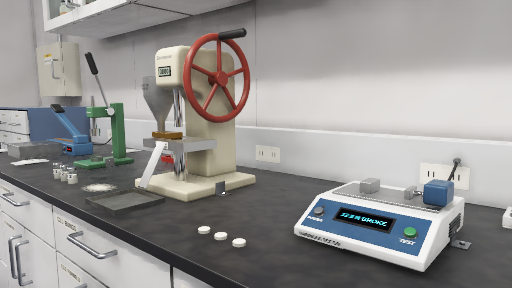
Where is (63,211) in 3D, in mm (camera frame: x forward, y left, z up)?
(997, 541, -190)

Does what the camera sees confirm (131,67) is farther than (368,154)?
Yes

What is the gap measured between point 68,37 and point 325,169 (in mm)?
2247

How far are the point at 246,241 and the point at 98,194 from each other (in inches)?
22.14

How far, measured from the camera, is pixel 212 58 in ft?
3.466

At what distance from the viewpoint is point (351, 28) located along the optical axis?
1125mm

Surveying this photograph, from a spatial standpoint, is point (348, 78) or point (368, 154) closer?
point (368, 154)

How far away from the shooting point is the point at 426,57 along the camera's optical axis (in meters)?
0.989

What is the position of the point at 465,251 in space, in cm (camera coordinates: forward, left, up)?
(62.7, -37.1, -19.0)

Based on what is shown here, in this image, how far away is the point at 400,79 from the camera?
1041 mm

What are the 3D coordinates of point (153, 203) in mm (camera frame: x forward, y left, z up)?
(913, 264, -153)

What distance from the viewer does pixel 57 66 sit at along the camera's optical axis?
240.0 centimetres

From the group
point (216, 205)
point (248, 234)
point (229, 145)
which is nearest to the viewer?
point (248, 234)

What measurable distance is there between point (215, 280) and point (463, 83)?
810mm

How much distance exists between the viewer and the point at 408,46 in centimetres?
101.7

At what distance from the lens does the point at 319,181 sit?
1.163 metres

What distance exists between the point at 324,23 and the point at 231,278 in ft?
3.037

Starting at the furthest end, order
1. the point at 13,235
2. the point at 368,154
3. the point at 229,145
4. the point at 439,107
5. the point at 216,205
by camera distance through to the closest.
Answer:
the point at 13,235 → the point at 229,145 → the point at 368,154 → the point at 439,107 → the point at 216,205

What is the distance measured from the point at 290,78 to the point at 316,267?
850 mm

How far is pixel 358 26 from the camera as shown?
1109 millimetres

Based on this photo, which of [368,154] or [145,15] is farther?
[145,15]

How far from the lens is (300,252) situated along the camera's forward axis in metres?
0.630

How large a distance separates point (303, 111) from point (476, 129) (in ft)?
1.777
